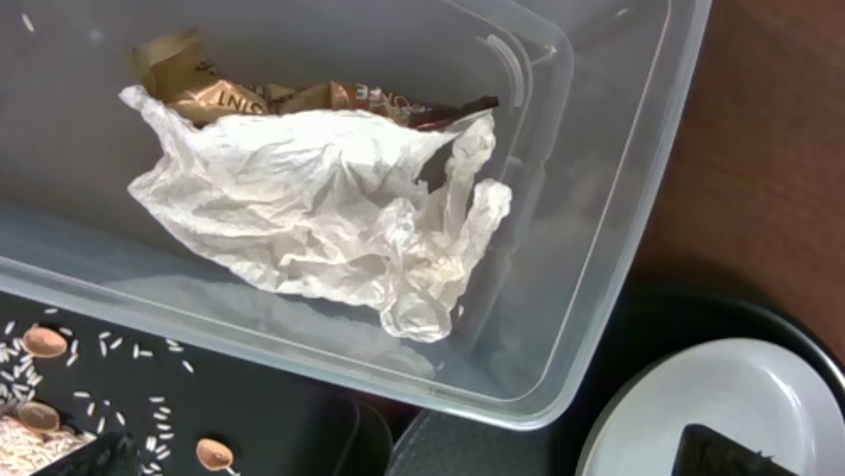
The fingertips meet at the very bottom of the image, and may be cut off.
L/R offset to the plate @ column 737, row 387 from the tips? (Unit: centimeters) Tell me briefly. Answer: 20.0 centimetres right, more or less.
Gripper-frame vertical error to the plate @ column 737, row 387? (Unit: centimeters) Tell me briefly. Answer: Move the gripper 14.4 centimetres down.
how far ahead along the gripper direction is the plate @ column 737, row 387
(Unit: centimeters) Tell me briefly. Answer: 19.8 centimetres along the approach axis.
